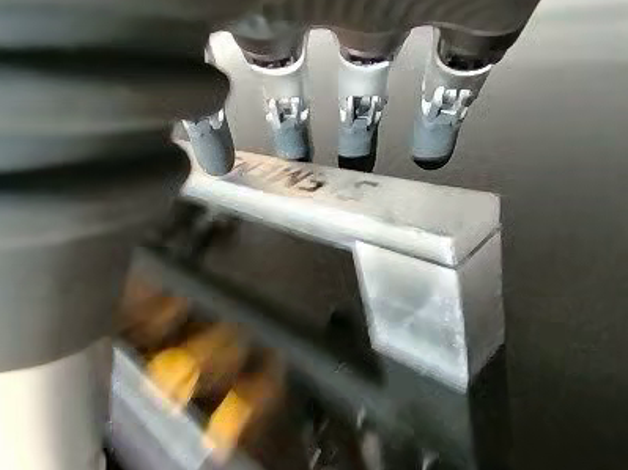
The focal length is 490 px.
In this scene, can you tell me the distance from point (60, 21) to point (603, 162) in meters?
0.218

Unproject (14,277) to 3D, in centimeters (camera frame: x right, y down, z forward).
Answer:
(-3.5, 0.5, 5.7)

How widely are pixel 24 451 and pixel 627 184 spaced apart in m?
0.215

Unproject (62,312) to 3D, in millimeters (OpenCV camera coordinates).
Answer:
(-33, 10, 64)

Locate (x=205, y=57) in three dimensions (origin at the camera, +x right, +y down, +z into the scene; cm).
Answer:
(-1.4, -2.3, 6.7)

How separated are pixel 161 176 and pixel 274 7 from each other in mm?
34

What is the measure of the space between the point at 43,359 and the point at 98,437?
0.025 m

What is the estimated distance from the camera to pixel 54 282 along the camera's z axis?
60 millimetres

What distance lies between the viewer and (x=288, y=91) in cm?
16.3

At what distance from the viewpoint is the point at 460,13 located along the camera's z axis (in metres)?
0.095

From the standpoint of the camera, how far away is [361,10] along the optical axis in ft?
0.293

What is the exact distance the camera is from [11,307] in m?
0.059

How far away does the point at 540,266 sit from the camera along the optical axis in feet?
0.617

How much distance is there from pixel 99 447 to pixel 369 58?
0.119 meters

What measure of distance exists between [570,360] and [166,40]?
15.3 cm

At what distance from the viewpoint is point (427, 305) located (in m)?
0.159

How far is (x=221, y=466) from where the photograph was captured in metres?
0.173

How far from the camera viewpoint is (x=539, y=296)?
0.179m
